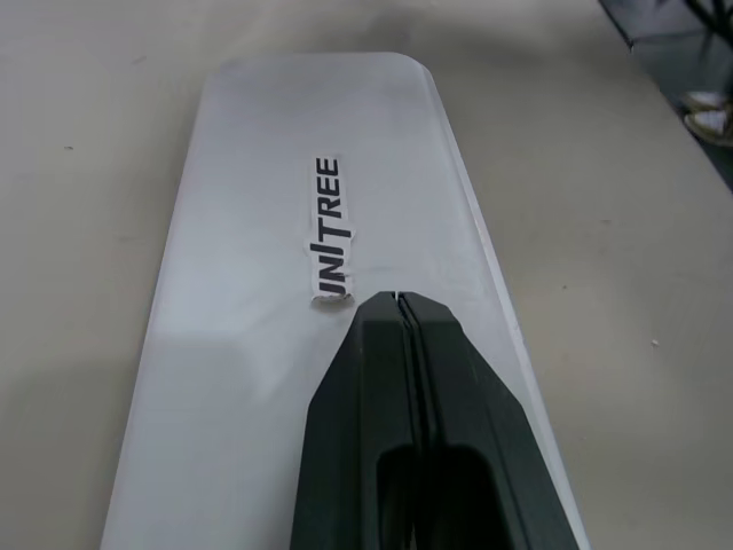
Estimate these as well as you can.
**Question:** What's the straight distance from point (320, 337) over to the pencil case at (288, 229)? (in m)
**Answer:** 0.031

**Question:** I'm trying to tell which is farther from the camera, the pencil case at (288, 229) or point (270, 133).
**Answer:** point (270, 133)

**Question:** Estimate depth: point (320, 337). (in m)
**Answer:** 0.098

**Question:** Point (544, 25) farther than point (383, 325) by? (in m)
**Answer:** 0.149

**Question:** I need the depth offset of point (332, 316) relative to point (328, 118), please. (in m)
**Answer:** -0.040

